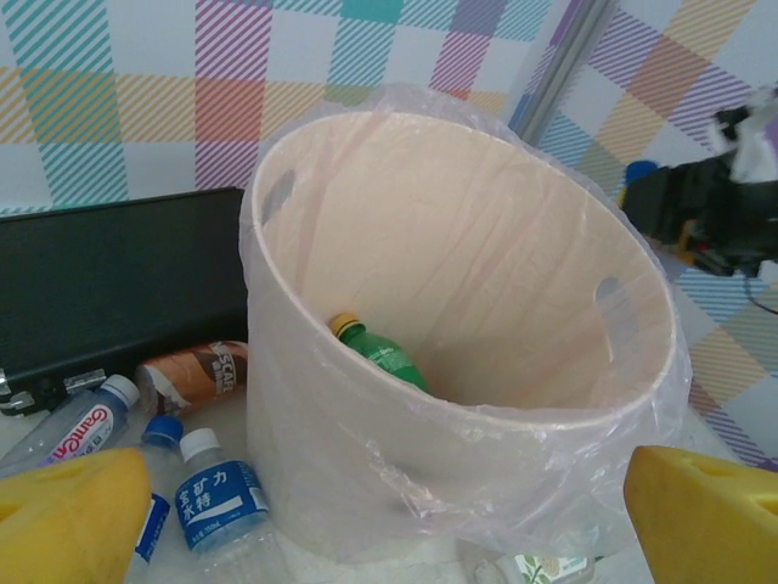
Prompt: A mislabeled point sits on the blue cap seen at (168, 426) although it was supposed to mark the green bottle seen at (373, 347). Is the mistake an offset to the right or left?
Response: left

Prompt: If the green bottle seen at (373, 347) is towed to the left on screen, is it being pulled toward the blue cap seen at (168, 426)?
Response: yes

